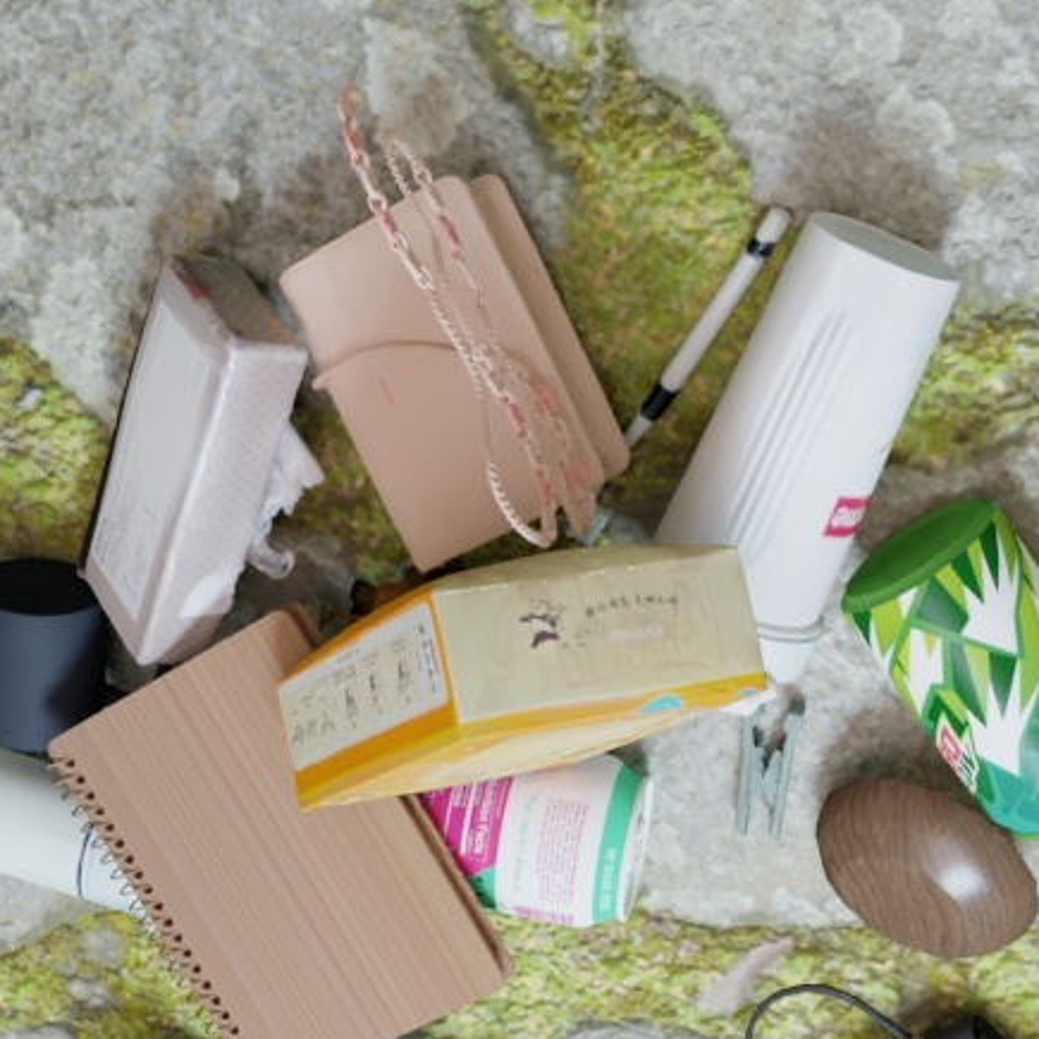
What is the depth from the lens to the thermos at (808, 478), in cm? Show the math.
Opposite edges: (947, 263), (767, 669)
True span parallel to the image plane ≈ 19.9 cm
Span in the image = √((947 − 767)² + (669 − 263)²) = 444 px
Focal length ≈ 2190 px
Distance = focal length × true span ÷ span in the image = 2190 × 19.9 ÷ 444 = 98.2 cm
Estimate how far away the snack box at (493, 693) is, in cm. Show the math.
Opposite edges: (280, 718), (753, 613)
True span parallel to the image plane ≈ 21.1 cm
Span in the image = √((753 − 280)² + (718 − 613)²) = 485 px
Distance = focal length × true span ÷ span in the image = 2190 × 21.1 ÷ 485 = 95.3 cm
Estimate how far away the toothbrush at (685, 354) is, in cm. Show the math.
Opposite edges: (768, 207), (612, 544)
True span parallel to the image plane ≈ 17.2 cm
Span in the image = √((768 − 612)² + (544 − 207)²) = 371 px
Distance = focal length × true span ÷ span in the image = 2190 × 17.2 ÷ 371 = 101.5 cm
